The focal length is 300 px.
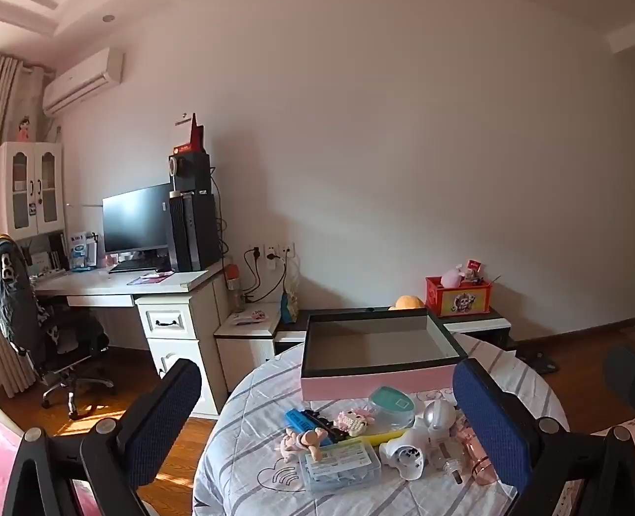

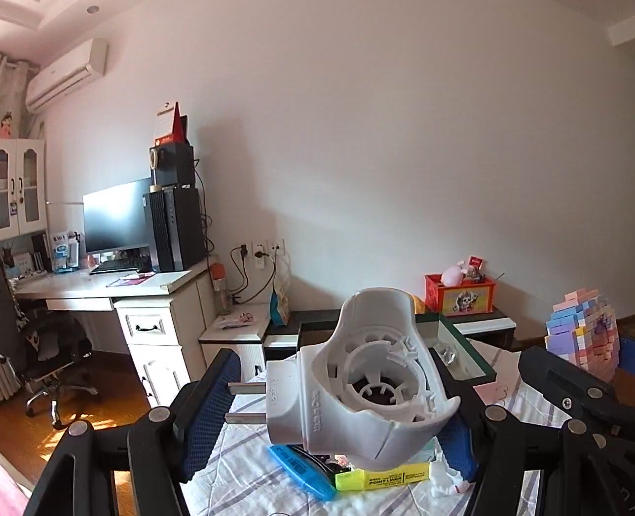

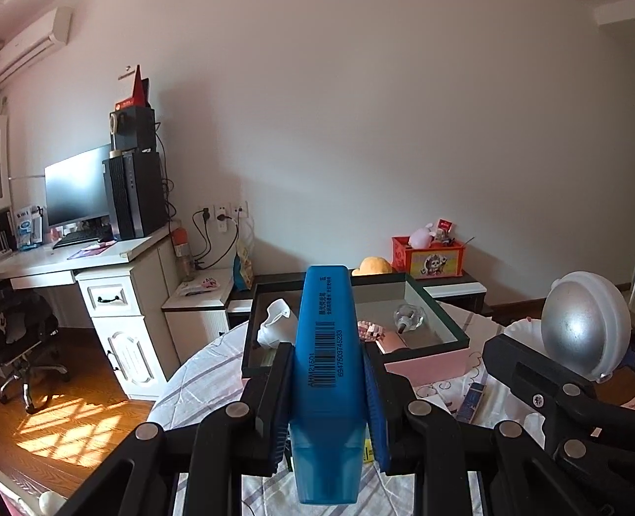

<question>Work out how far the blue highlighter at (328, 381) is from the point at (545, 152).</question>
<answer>The distance is about 6.8 feet.</answer>
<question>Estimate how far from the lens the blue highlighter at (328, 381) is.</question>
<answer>0.3 feet or so.</answer>
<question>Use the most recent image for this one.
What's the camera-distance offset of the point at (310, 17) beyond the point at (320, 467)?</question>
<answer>Around 3.6 feet, I think.</answer>
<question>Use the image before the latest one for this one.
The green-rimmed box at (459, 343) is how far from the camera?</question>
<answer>1.5 feet or so.</answer>
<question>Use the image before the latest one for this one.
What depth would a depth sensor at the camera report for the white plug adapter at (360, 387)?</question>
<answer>Roughly 0.3 feet from the viewpoint.</answer>
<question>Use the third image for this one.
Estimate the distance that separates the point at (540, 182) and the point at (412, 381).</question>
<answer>Roughly 5.9 feet.</answer>
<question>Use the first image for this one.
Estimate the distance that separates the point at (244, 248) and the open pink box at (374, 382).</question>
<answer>Roughly 4.3 feet.</answer>
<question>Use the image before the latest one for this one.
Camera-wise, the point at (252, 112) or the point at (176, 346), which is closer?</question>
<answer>The nearer one is the point at (176, 346).</answer>
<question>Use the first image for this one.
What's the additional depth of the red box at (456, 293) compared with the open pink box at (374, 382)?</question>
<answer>3.1 feet more distance.</answer>
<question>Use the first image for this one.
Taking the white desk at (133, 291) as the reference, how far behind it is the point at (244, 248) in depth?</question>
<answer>Just about 1.6 feet.</answer>
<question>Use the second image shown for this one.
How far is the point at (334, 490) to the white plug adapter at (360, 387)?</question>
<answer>Just about 0.8 feet.</answer>
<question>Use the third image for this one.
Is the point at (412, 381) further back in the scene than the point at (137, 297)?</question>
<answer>no</answer>
